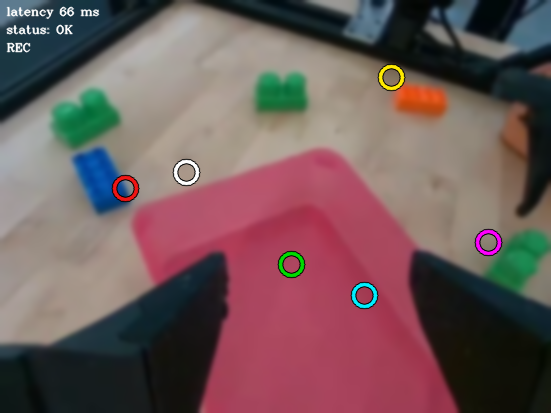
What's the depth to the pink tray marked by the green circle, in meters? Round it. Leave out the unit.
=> 0.33
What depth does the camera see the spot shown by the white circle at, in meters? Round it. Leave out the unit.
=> 0.39
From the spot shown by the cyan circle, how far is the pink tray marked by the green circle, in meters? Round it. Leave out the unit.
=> 0.07
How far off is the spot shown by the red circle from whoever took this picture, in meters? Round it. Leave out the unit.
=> 0.34
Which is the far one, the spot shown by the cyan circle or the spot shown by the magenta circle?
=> spot shown by the magenta circle
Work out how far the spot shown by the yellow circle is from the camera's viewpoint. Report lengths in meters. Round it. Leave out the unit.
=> 0.54
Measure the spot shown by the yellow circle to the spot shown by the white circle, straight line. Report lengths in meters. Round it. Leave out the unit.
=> 0.34
